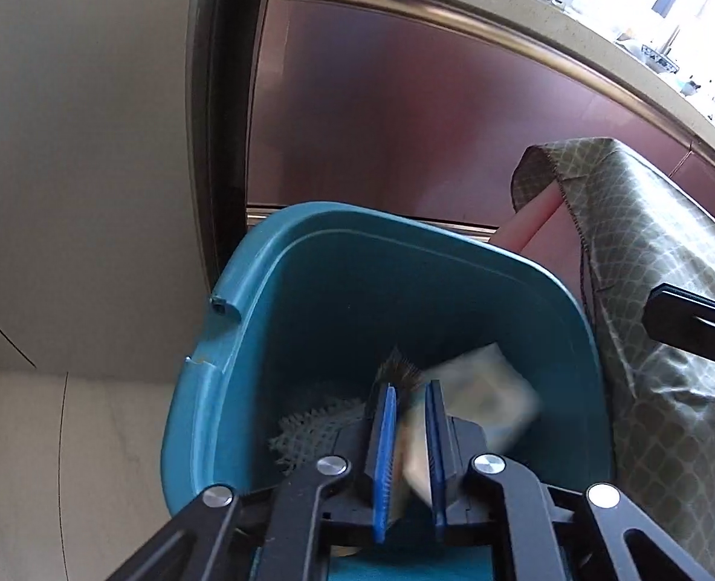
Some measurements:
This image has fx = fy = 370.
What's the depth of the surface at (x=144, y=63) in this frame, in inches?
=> It's about 9.1 in away.
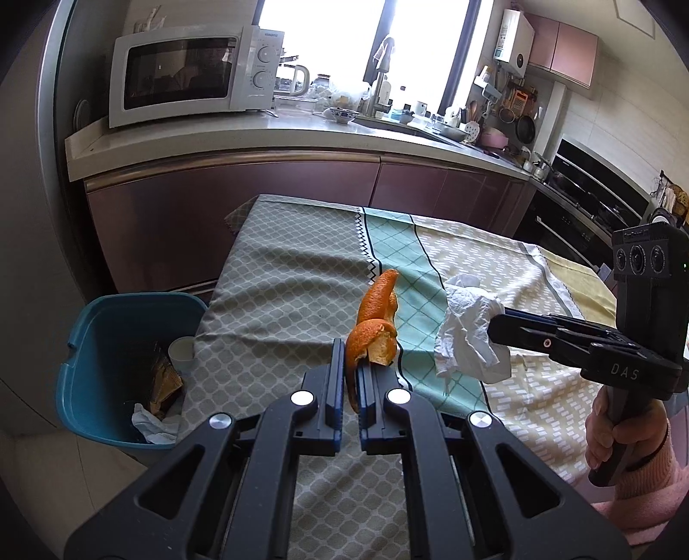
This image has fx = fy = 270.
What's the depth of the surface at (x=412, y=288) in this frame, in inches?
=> It's about 11.8 in away.
